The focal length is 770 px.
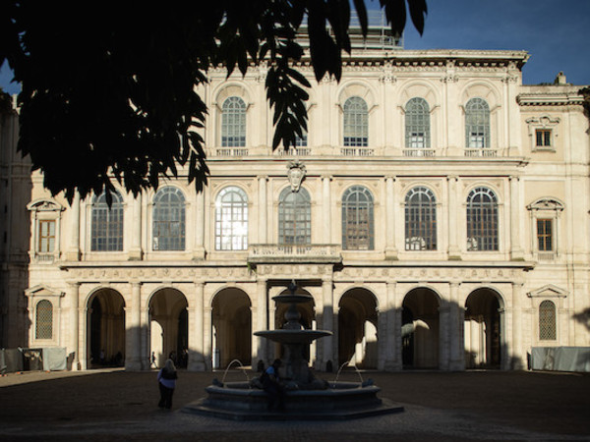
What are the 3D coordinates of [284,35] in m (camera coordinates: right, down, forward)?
(-0.09, -1.55, 6.49)

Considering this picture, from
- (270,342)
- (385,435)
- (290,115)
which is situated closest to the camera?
(290,115)

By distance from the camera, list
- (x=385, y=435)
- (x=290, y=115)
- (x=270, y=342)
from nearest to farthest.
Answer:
1. (x=290, y=115)
2. (x=385, y=435)
3. (x=270, y=342)

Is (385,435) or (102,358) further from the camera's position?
(102,358)

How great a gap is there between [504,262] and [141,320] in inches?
764

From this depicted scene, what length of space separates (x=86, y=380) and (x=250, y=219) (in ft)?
42.7

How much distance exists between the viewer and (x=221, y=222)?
42.0 metres

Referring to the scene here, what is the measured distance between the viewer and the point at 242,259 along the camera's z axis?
136 feet

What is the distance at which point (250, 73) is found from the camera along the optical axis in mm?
43062

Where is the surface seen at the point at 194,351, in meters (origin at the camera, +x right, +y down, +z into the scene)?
(-5.31, 6.87, 40.78)

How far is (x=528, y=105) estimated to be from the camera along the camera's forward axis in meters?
43.0

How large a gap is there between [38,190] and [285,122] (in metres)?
39.3

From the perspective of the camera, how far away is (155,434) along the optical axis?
608 inches

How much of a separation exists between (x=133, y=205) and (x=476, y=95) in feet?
65.2

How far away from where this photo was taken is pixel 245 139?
42812 mm

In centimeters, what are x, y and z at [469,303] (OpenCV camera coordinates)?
(1057, 503, 4684)

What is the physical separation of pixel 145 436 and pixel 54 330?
28903 millimetres

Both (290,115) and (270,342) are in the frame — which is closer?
(290,115)

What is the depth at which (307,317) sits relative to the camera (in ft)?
165

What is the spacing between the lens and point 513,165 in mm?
41719

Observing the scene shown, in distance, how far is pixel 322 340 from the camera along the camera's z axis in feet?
131

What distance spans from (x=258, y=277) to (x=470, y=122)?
48.1 ft
